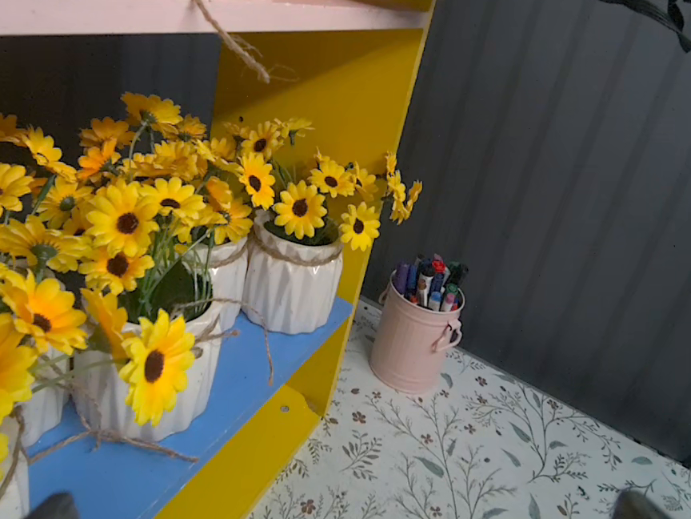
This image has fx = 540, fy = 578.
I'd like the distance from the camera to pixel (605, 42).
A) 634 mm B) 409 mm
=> A
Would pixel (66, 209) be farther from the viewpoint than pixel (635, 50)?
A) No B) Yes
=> A
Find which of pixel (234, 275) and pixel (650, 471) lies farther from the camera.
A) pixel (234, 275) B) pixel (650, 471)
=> B
